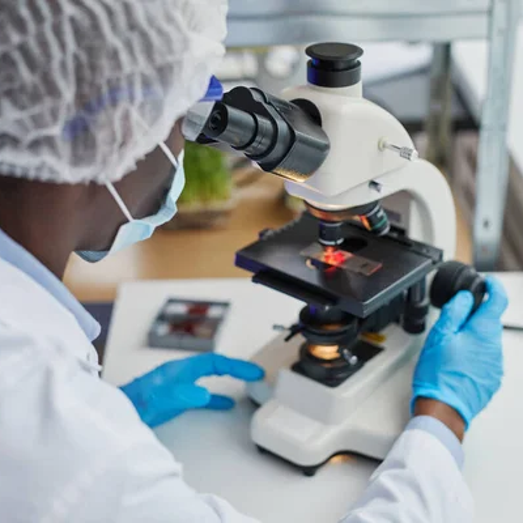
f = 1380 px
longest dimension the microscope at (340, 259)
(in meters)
0.36

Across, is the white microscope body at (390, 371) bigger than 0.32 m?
no

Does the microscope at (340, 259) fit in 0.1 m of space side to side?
no

